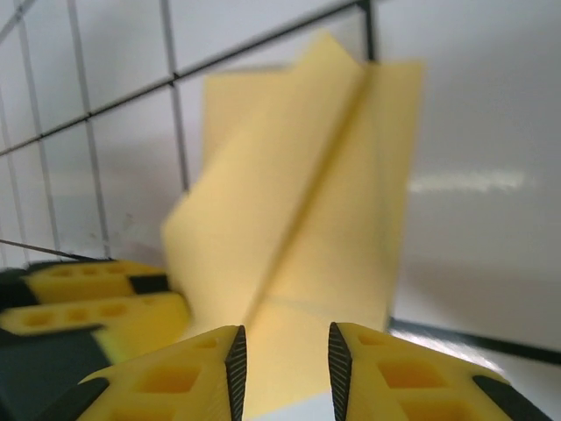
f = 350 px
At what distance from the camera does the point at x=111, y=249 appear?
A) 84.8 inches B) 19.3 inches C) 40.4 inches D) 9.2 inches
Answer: D
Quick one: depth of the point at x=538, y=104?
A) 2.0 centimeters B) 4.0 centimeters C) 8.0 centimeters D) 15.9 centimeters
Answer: C
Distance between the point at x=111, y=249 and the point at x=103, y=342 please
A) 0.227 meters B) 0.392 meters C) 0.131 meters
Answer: C
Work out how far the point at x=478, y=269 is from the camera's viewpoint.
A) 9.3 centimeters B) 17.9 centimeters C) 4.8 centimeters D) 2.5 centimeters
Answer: A
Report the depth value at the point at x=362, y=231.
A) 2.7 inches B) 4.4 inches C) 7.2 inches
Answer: B
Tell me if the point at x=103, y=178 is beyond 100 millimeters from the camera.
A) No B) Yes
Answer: B
